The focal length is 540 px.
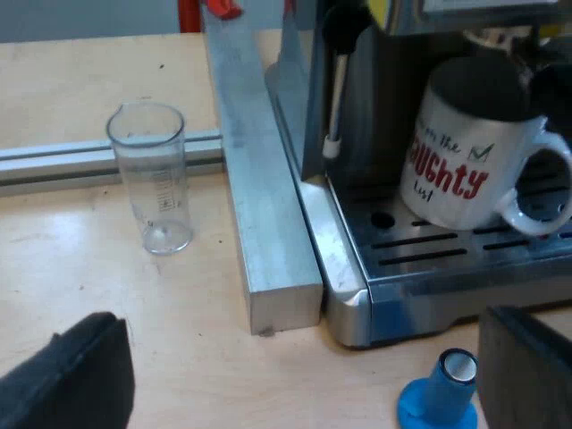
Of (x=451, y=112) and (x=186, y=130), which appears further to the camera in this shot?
(x=186, y=130)

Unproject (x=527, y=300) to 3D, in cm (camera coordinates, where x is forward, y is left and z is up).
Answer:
(39.5, -16.9, -5.3)

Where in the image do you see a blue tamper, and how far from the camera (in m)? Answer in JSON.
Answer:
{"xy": [442, 398], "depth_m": 0.317}

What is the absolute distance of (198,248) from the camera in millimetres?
454

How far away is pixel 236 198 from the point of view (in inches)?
16.67

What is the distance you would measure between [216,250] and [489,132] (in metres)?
0.232

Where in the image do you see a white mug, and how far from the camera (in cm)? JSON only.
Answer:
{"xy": [469, 152], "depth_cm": 34.8}

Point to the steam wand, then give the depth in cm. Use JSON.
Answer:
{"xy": [338, 85], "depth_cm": 37.1}

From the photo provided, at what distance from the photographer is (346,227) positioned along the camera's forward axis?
396mm

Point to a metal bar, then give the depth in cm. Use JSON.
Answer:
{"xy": [259, 188], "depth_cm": 43.2}

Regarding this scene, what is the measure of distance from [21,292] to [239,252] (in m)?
0.169

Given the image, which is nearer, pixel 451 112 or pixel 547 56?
pixel 547 56

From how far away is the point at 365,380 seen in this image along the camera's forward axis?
37.7 cm

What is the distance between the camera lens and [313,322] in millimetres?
399

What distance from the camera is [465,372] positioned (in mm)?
306

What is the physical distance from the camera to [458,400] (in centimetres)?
31.3

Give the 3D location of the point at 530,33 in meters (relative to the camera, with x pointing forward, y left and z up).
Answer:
(0.281, -0.122, 0.100)

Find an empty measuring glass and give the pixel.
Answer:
[154, 174]

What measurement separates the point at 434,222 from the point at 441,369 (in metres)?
0.127

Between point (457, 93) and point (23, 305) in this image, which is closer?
point (457, 93)

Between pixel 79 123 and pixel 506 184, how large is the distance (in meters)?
0.421

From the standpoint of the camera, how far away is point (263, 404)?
0.362 metres
